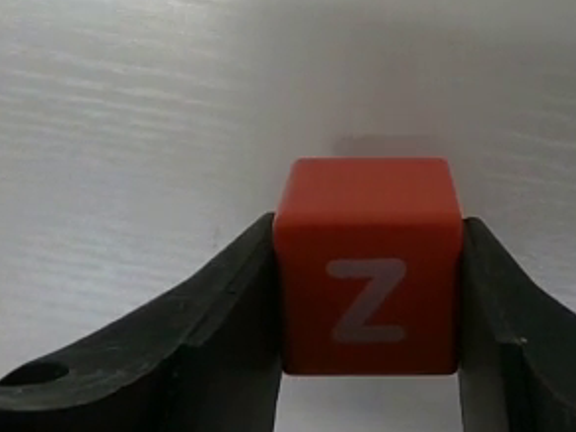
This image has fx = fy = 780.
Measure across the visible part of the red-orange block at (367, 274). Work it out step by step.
Real size ≈ 3.9 cm
Edge pixels: (367, 158), (367, 373)
Size in pixels = 373 - 158 = 215 px
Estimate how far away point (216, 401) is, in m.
0.090
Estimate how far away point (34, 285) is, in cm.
16.8
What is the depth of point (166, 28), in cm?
15.5
